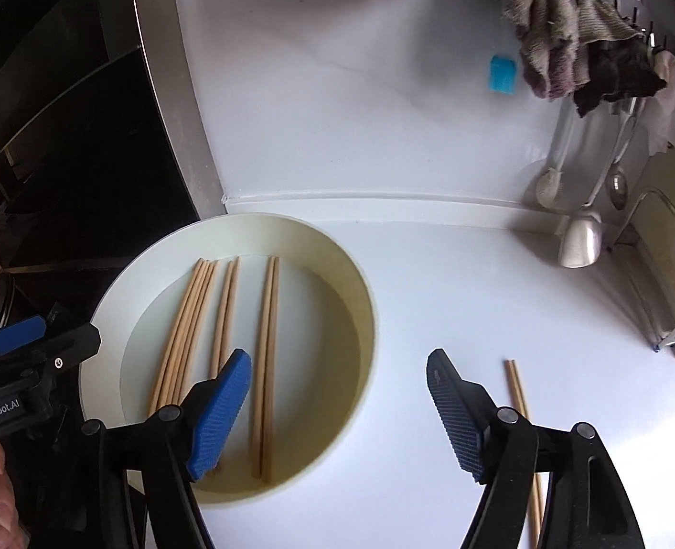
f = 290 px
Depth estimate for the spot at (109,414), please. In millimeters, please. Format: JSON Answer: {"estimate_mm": 189}
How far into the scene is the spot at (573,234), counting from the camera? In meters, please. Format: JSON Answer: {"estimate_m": 0.300}
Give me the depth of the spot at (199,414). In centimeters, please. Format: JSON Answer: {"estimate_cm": 7.2}
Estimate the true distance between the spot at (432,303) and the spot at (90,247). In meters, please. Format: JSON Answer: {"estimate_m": 0.535}
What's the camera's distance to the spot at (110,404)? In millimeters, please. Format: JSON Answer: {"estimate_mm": 199}
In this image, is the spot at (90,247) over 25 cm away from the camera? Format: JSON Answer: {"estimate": true}
